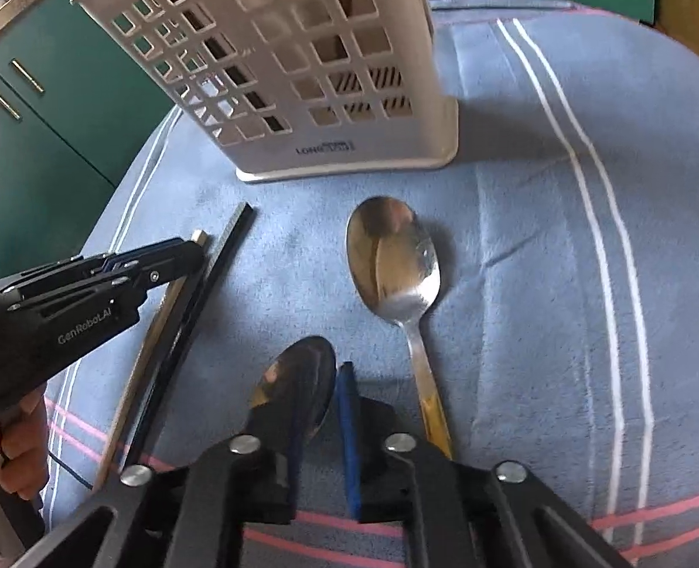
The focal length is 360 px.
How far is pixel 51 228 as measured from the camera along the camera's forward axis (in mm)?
473

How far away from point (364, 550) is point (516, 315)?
106 millimetres

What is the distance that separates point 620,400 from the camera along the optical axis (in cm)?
10.0

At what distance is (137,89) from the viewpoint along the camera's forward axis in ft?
1.82

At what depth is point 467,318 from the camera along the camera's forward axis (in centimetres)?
13.6

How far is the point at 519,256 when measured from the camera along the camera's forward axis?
140 mm

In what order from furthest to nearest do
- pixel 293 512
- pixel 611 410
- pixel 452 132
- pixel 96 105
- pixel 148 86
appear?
pixel 148 86, pixel 96 105, pixel 452 132, pixel 611 410, pixel 293 512

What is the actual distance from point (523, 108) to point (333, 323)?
0.527 ft

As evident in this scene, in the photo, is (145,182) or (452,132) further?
(145,182)

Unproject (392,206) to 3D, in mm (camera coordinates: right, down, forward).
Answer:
(19, -33, 152)

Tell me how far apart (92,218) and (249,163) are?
550 mm

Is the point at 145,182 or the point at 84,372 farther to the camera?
the point at 145,182

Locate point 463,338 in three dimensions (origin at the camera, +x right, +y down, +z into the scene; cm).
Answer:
(4.4, 2.1, 13.3)

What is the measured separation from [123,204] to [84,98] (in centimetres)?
43.8

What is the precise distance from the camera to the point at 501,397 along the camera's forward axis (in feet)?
0.39

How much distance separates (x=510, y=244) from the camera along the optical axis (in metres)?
0.14

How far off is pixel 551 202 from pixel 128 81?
74.5 cm

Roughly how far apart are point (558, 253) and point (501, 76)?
0.13m

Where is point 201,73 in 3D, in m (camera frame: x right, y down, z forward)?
(-0.068, -0.100, 0.139)

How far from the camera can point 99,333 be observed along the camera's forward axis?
0.11 meters

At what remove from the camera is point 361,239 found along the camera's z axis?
150 mm

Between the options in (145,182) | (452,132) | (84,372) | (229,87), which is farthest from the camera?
(145,182)

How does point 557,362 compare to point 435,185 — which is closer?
point 557,362
